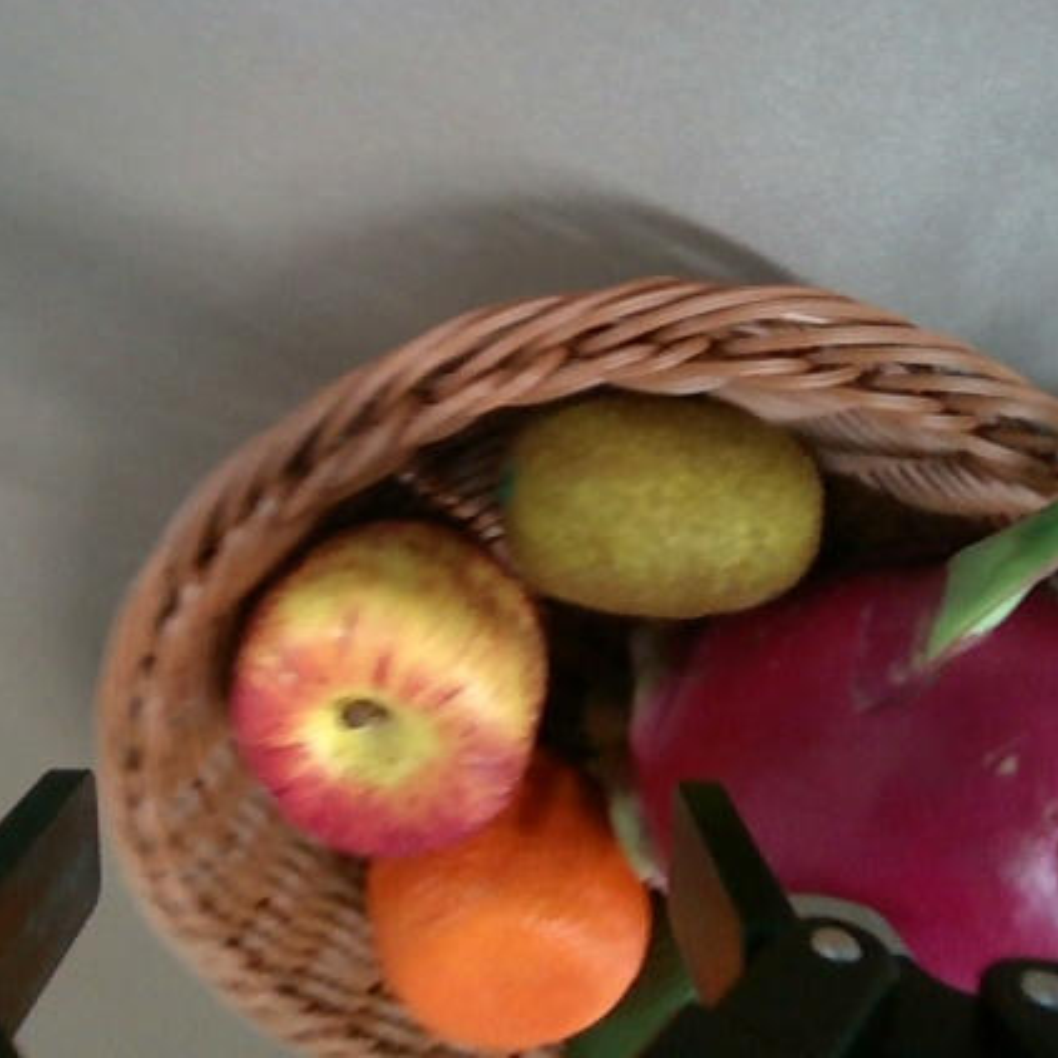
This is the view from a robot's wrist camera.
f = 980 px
Q: Down or up in the picture: which way must the wicker basket at [921, 424] go to end up at the apple?
A: Down.
Q: Would you say the apple is wider than 0.1 m?
A: No.
Q: Is the wicker basket at [921, 424] sitting left or right of the apple in the photo?
A: Right.
